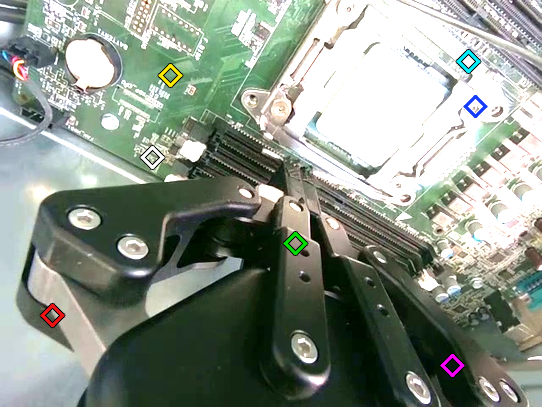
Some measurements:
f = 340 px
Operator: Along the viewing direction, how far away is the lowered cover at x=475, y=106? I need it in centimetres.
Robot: 14.3 cm
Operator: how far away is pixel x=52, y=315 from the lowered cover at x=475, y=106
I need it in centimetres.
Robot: 16.7 cm
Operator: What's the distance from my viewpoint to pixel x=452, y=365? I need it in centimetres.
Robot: 8.3 cm
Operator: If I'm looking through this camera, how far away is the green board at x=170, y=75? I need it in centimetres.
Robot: 14.7 cm
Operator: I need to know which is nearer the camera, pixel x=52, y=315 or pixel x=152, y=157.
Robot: pixel x=52, y=315
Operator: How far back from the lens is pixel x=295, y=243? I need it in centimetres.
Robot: 9.4 cm
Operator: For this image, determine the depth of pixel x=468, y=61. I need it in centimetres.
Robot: 13.5 cm
